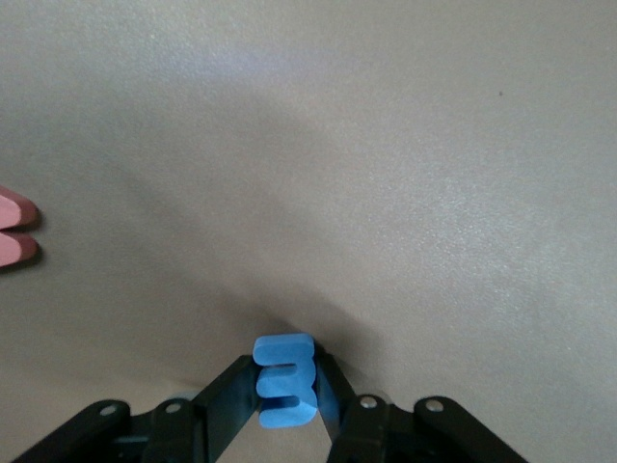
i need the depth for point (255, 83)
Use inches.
It's about 5.4 in away.

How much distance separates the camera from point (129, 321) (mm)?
I'd say 151 mm.

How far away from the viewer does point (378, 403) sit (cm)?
11.5 cm, roughly.

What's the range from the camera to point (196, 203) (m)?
I'd estimate 0.145 m.

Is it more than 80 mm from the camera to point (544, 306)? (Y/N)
Y.

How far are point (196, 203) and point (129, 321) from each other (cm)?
That's roughly 5.7 cm.

